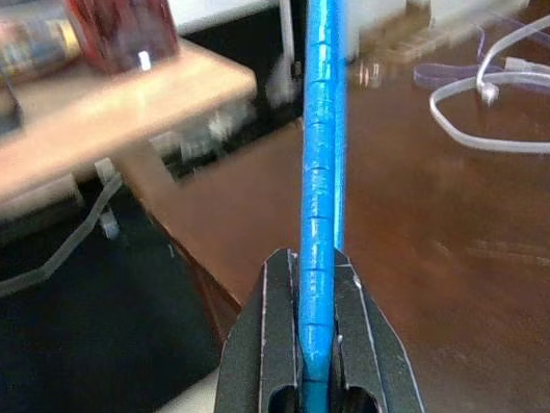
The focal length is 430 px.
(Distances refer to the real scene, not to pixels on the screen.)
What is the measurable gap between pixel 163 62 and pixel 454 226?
46.1 centimetres

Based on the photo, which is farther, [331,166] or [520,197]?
[520,197]

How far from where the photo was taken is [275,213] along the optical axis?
1.205 ft

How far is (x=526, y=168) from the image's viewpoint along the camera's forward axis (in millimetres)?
361

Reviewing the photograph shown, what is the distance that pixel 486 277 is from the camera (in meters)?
0.281

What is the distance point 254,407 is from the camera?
0.209 feet

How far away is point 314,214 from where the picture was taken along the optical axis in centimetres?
8.4

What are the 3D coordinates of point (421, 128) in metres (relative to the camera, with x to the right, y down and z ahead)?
(0.150, -0.080, 0.440)

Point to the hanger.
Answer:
(319,112)

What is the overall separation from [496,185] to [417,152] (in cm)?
8.1

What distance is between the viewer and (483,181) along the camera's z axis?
1.172 ft

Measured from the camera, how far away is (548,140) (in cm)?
38.7

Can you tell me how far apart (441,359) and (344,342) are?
199 mm

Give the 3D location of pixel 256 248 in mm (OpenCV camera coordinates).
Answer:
(-15, 33, 336)

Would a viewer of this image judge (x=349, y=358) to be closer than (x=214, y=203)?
Yes

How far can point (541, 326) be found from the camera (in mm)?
245

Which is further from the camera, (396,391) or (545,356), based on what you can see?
(545,356)

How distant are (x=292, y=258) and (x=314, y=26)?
2.12 inches
